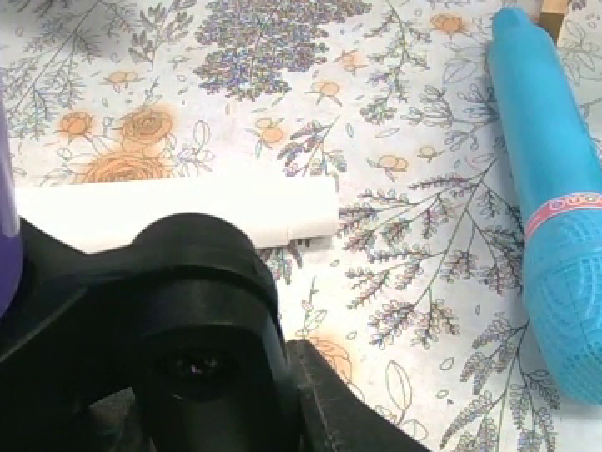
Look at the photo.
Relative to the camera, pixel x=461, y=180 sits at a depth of 33.6 centimetres.
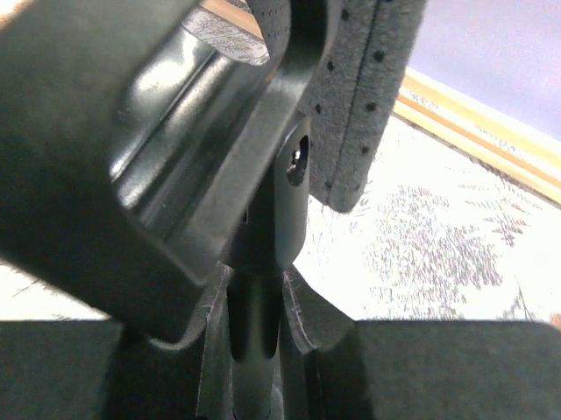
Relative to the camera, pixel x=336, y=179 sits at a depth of 18.8 centimetres.
